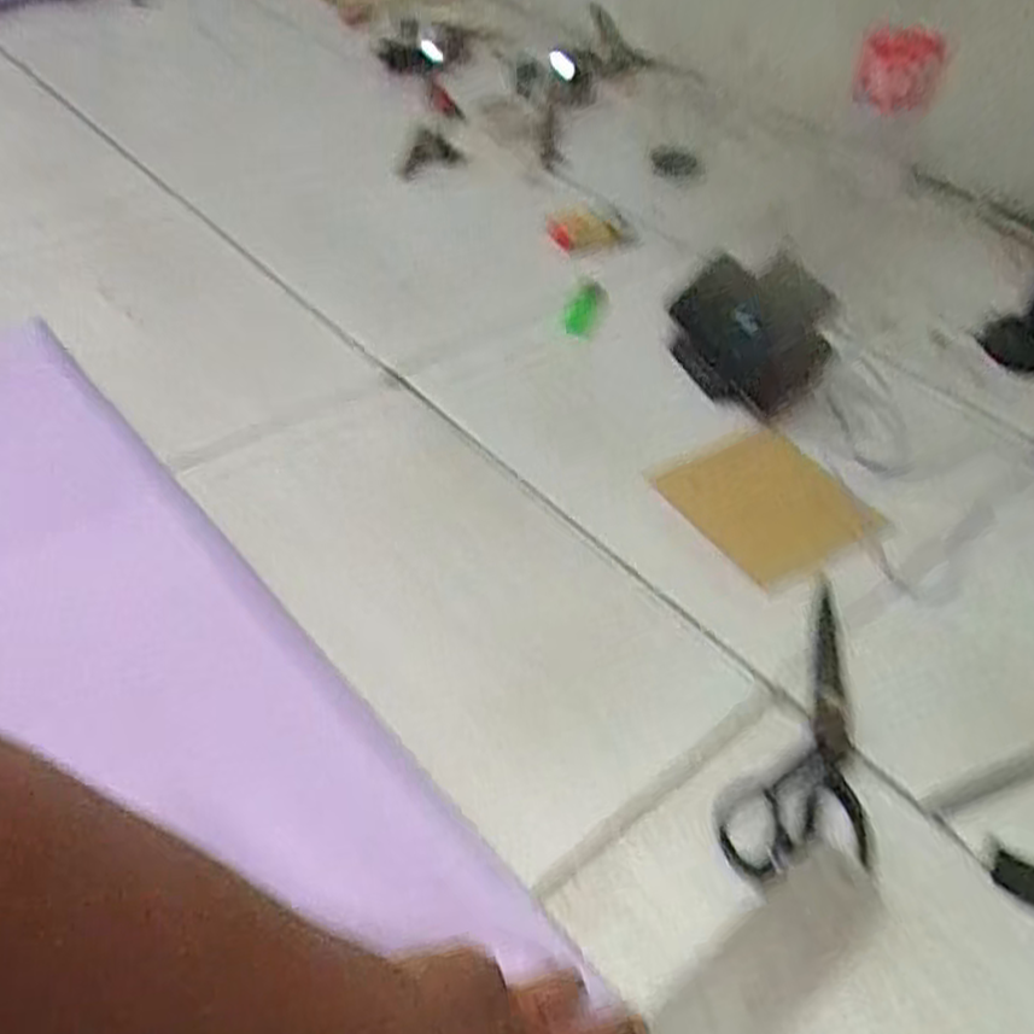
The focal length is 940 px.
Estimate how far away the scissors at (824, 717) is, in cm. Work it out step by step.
Opposite edges: (824, 580), (868, 873)
Actual span across the line of sight ≈ 18.1 cm
Span in pixels = √((868 - 824)² + (873 - 580)²) = 296 px
Depth = focal length × actual span / span in pixels = 940 × 18.1 / 296 = 57.5 cm
